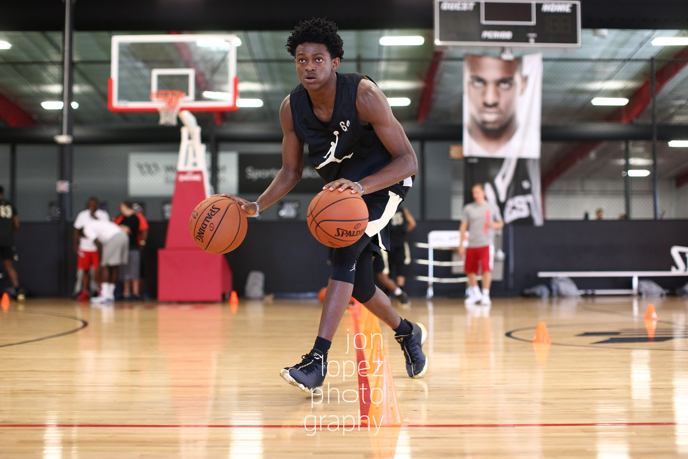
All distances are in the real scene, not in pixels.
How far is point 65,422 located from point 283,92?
14.0m

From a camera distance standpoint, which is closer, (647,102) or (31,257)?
(31,257)

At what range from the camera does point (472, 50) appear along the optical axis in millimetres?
8234

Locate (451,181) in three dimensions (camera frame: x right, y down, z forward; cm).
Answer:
(345, -153, 1727)

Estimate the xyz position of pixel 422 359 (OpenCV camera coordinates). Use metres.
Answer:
(0.38, 0.63, 2.60)

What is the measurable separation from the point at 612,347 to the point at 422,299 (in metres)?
4.97

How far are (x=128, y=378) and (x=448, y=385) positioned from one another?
1.52 meters

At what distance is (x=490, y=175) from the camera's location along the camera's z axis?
28.9 ft

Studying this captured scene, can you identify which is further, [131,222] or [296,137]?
[131,222]

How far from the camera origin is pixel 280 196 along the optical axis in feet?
8.23

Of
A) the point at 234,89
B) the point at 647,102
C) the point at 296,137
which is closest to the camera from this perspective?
the point at 296,137

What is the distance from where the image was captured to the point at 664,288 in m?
9.06

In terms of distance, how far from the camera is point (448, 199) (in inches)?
677

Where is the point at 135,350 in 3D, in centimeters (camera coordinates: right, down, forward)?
(-135, 79, 348)

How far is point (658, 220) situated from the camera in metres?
9.11

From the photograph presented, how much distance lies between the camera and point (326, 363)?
2.18 meters

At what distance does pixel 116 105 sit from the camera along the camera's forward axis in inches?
324

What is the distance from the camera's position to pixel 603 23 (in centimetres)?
866

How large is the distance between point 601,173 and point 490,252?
12.5 m

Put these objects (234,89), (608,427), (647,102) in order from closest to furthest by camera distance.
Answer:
(608,427) → (234,89) → (647,102)

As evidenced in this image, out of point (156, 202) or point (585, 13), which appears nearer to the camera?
point (585, 13)

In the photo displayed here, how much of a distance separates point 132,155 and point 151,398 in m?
14.5

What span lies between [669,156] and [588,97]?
3.03 metres
